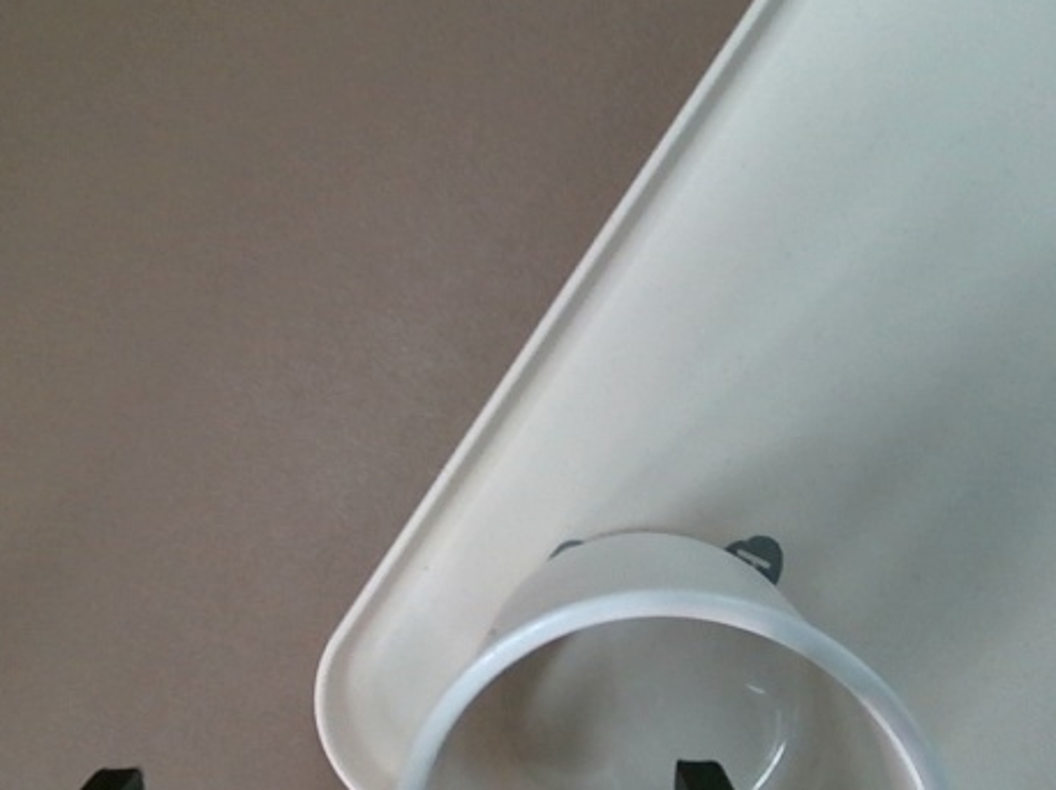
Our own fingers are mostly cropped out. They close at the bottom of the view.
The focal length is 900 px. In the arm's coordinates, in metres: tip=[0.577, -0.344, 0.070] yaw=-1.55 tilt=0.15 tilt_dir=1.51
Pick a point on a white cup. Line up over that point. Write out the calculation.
White cup: pixel (652, 682)
Going straight down, the gripper lands at: (415, 785)
Gap right in the picture ≈ 0.046 m
Gap up in the picture ≈ -0.004 m
Picture right, in the arm's axes = (cos(yaw), sin(yaw)) = (cos(-1.55), sin(-1.55)) = (0.021, -1.000)
Picture up, in the arm's axes = (-sin(yaw), cos(yaw)) = (1.000, 0.021)
Move = gap right × picture right + gap up × picture up = 0.046 × (0.021, -1.000) + (-0.004) × (1.000, 0.021) = (-0.003, -0.046) m
Target = tip + move = (0.577, -0.344) + (-0.003, -0.046) = (0.574, -0.390) m
Distance to move = √((-0.003)² + (-0.046)²) = 0.046 m
Lined up before the move (within 0.02 m)? 0.046 ≥ 0.02, so no
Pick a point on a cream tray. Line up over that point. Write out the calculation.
Cream tray: pixel (930, 301)
Going straight down, the gripper lands at: (415, 785)
Gap right in the picture ≈ 0.114 m
Gap up in the picture ≈ 0.091 m
Picture right, in the arm's axes = (cos(yaw), sin(yaw)) = (cos(-1.55), sin(-1.55)) = (0.021, -1.000)
Picture up, in the arm's axes = (-sin(yaw), cos(yaw)) = (1.000, 0.021)
Move = gap right × picture right + gap up × picture up = 0.114 × (0.021, -1.000) + 0.091 × (1.000, 0.021) = (0.093, -0.112) m
Target = tip + move = (0.577, -0.344) + (0.093, -0.112) = (0.670, -0.456) m
Distance to move = √(0.093² + (-0.112)²) = 0.146 m
Lined up before the move (within 0.02 m)? 0.146 ≥ 0.02, so no
